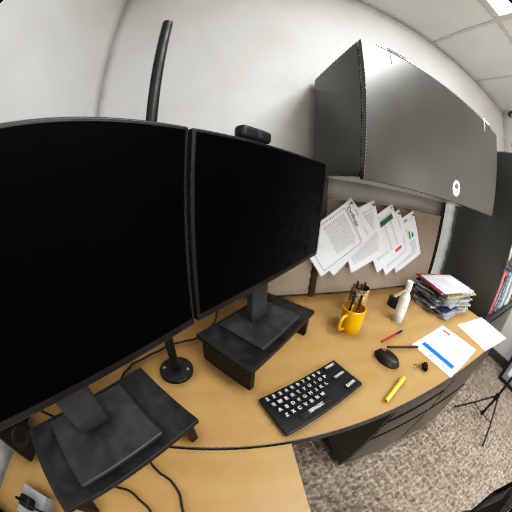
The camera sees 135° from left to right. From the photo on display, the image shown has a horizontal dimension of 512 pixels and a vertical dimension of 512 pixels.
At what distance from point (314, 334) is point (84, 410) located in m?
0.714

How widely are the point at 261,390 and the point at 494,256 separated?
4.585 feet

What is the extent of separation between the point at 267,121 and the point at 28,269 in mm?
857

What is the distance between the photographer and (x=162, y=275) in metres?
0.277

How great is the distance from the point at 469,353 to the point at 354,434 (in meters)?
0.597

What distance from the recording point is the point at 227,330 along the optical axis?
22.77 inches

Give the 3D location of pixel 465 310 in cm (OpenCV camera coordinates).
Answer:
(116.1, 30.2, 77.3)

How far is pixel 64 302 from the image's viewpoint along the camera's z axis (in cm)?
16.2

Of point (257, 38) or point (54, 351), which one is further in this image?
point (257, 38)

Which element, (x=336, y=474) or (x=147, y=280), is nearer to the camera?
(x=147, y=280)

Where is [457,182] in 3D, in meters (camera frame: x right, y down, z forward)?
(0.742, -0.271, 0.519)

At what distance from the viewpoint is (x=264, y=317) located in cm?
63.8

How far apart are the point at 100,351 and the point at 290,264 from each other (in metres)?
0.491

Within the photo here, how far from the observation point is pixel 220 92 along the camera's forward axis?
2.199 ft

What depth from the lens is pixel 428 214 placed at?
0.940 m

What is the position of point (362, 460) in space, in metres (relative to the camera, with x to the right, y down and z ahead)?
(0.570, 1.094, 0.686)

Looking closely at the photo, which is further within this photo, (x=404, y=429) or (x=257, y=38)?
(x=404, y=429)

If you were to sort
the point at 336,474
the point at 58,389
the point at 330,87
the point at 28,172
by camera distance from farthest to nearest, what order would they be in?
1. the point at 336,474
2. the point at 330,87
3. the point at 58,389
4. the point at 28,172

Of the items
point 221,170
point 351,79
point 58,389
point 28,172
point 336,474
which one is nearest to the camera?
point 28,172

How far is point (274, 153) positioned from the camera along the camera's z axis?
41.3cm

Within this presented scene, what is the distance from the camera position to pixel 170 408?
1.080 feet

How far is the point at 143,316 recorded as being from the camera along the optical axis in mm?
259

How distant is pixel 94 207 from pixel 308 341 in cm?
70.8
